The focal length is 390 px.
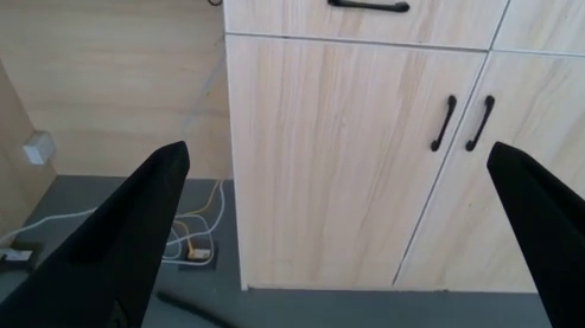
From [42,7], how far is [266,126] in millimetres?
758

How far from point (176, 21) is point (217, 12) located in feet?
0.39

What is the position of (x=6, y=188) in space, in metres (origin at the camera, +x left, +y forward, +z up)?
(0.865, 1.228, -0.076)

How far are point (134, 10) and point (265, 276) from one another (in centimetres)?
79.8

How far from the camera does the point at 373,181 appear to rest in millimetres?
844

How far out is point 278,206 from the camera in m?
0.90

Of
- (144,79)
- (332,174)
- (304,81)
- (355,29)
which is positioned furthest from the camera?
(144,79)

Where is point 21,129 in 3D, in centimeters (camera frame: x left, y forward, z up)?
(84.0, 126.1, 10.7)

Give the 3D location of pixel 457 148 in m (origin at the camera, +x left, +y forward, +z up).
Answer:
(-0.340, 0.783, 0.031)

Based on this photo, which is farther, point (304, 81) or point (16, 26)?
point (16, 26)

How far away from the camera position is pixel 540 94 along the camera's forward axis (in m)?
0.70

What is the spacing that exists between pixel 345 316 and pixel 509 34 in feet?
2.75

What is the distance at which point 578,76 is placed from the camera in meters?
0.68

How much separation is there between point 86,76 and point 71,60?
0.05 metres

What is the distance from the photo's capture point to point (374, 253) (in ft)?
3.37

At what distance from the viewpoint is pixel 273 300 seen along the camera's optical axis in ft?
3.76

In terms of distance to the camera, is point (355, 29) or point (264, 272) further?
point (264, 272)

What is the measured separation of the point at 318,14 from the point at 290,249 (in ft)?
1.98

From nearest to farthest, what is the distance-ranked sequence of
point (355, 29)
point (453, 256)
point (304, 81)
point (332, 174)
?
point (355, 29) → point (304, 81) → point (332, 174) → point (453, 256)

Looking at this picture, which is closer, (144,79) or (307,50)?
(307,50)

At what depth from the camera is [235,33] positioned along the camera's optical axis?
0.63 meters

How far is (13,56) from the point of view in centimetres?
114.6

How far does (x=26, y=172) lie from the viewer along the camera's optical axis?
1306 millimetres
